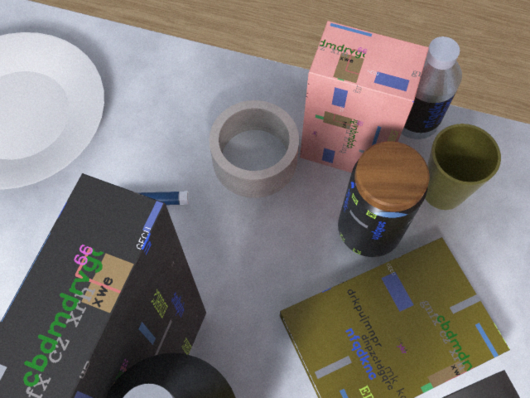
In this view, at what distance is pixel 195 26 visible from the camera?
161.7 cm

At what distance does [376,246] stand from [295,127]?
15.5 cm

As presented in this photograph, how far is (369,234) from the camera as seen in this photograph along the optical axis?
0.612 metres

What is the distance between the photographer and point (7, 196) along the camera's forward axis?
2.311ft

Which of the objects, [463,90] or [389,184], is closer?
[389,184]

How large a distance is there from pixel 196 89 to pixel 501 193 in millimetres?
371

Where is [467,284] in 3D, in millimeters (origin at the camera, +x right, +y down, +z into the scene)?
(204, 86, 640)

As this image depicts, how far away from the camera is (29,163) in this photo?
2.333ft

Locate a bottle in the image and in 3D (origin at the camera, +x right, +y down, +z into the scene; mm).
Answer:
[434, 89], at (172, -111, 644)

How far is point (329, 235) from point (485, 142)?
18.7cm

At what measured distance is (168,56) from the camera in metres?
0.778

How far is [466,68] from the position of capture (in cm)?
156.4

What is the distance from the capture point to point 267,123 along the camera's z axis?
71.9 cm

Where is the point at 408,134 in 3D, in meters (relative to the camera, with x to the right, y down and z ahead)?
(0.165, -0.074, 0.727)

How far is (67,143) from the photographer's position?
0.718m

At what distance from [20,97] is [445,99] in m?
0.487

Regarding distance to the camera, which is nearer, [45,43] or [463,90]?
[45,43]

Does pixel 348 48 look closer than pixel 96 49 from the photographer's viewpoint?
Yes
